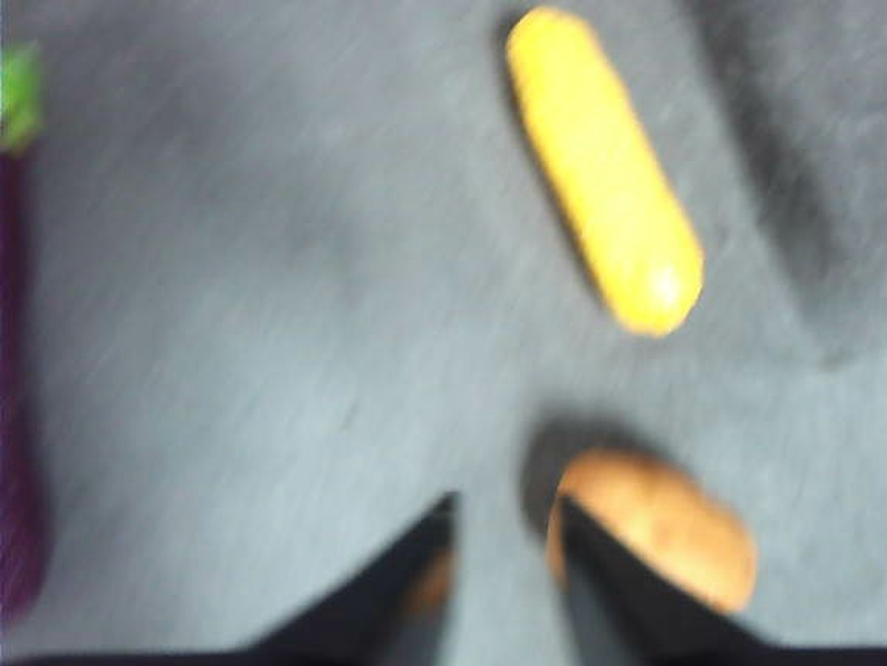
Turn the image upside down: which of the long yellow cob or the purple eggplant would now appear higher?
The purple eggplant.

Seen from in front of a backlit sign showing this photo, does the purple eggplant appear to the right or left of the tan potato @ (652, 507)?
Left.

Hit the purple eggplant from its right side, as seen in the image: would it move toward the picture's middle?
No.

